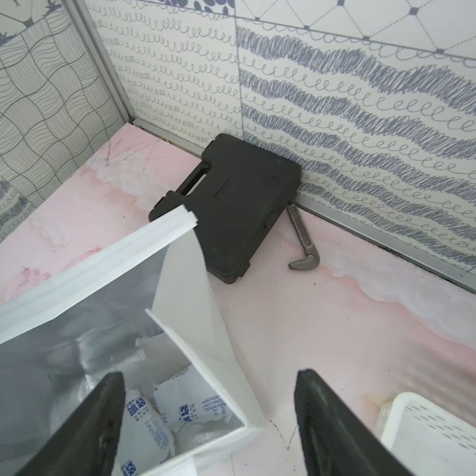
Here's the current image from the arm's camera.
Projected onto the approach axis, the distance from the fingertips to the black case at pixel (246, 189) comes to 38.5 centimetres.
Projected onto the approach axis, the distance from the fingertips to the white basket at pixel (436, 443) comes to 11.6 centimetres.
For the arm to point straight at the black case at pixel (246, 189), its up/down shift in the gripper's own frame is 5.7 centimetres down.
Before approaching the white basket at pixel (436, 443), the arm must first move 26.9 centimetres to the right and 25.9 centimetres down.
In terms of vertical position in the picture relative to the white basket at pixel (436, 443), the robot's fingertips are further up.
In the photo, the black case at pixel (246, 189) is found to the right of the gripper.
